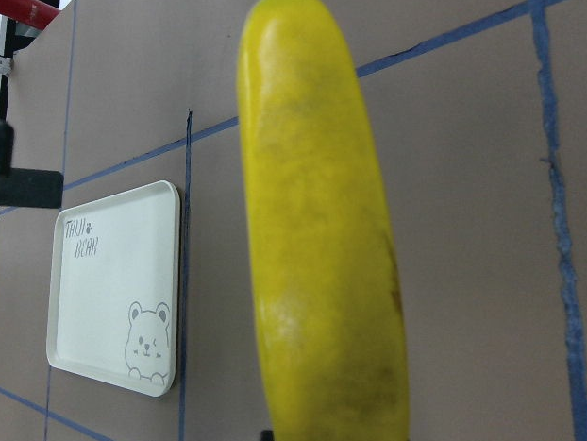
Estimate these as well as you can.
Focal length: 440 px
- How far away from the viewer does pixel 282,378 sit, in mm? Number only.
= 114
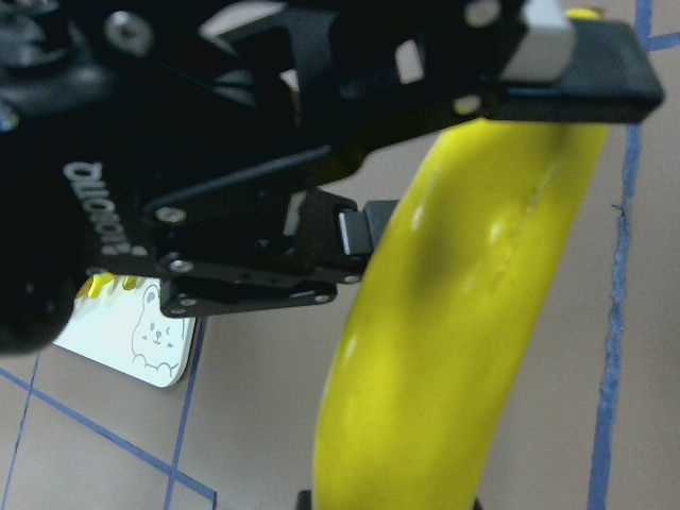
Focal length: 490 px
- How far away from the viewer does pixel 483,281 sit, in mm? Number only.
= 114
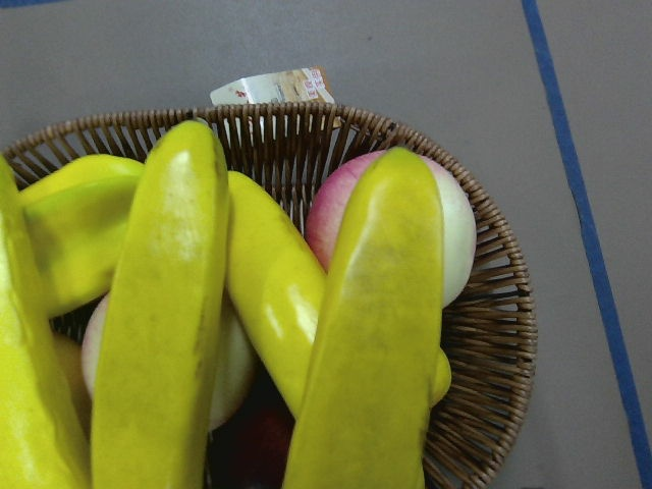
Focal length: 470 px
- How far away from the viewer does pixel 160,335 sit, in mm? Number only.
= 161
